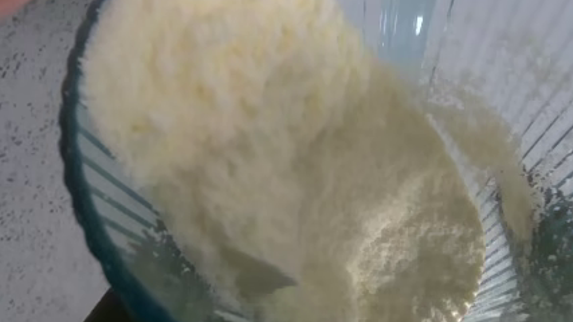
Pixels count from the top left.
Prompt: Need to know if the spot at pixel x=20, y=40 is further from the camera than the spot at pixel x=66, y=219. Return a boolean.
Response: False

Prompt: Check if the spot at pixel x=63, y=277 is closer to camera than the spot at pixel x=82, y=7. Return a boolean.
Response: False

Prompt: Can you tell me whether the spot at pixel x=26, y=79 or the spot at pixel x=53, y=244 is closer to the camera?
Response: The spot at pixel x=26, y=79

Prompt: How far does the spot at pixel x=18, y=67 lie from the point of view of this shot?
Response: 9.0 inches

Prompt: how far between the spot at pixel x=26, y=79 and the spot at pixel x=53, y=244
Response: 5.3 inches

